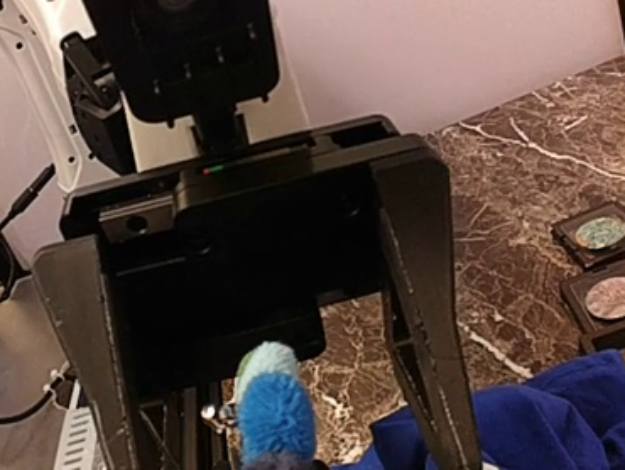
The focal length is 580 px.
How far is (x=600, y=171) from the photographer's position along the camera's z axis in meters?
0.531

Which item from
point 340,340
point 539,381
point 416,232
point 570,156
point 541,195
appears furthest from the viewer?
point 570,156

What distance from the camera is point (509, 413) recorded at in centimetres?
22.6

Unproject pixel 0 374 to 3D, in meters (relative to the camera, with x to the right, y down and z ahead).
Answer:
(-0.340, 0.160, 0.562)

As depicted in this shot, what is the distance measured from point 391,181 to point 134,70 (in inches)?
2.72

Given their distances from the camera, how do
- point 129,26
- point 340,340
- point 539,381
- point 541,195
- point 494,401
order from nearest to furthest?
point 129,26 < point 494,401 < point 539,381 < point 340,340 < point 541,195

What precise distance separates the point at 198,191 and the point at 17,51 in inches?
14.30

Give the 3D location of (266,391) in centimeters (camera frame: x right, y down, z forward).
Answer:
(-0.7, 2.3, 8.2)

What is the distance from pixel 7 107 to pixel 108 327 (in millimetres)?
671

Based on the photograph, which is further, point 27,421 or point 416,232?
point 27,421

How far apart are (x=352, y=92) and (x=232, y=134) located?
56.0cm

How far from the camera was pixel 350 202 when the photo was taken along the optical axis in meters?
0.157

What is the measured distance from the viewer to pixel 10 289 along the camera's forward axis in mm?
737

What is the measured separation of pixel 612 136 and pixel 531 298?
271 millimetres

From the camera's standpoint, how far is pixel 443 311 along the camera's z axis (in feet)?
0.407

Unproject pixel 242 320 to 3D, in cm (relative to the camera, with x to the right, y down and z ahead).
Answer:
(-2.1, 2.6, 17.3)

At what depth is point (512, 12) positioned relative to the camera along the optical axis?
714 mm

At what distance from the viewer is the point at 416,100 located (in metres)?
0.744

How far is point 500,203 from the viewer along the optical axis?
0.549m

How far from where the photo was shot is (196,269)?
0.521ft

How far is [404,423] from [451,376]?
0.316 ft

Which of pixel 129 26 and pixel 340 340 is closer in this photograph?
pixel 129 26

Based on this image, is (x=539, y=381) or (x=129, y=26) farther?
(x=539, y=381)
